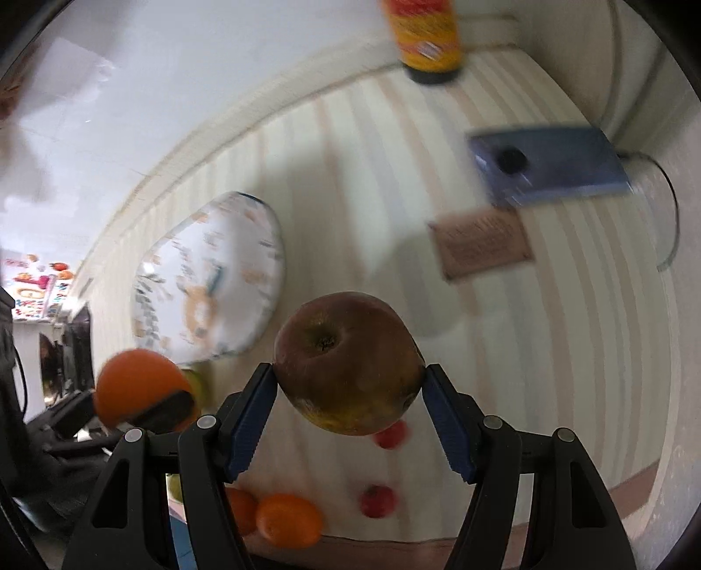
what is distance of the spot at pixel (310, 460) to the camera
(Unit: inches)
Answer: 8.1
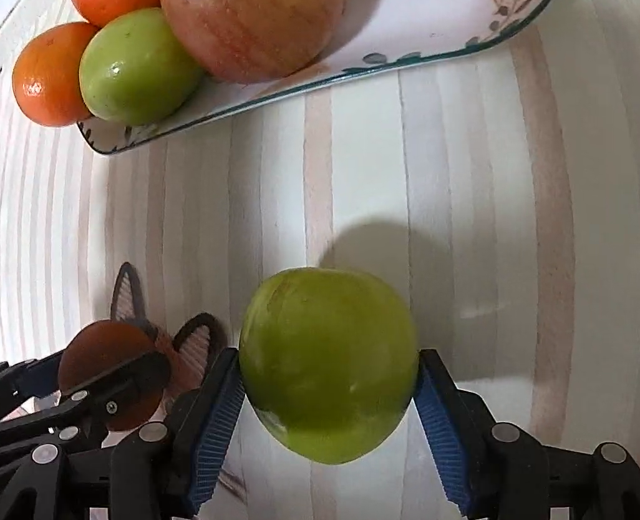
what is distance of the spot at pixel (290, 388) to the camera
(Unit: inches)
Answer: 3.5
